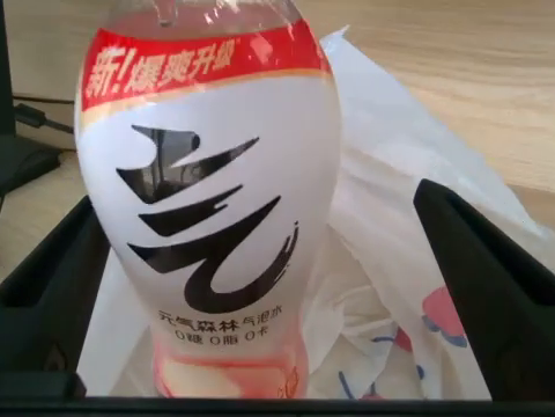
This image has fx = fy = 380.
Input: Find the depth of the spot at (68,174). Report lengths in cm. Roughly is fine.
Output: Approximately 32 cm
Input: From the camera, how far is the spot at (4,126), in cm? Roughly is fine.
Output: Approximately 20 cm
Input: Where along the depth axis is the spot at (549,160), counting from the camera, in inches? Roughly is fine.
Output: Approximately 11 in
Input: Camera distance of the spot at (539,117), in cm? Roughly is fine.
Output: Approximately 27 cm
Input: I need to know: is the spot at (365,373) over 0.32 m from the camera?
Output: No
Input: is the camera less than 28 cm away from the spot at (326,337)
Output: Yes
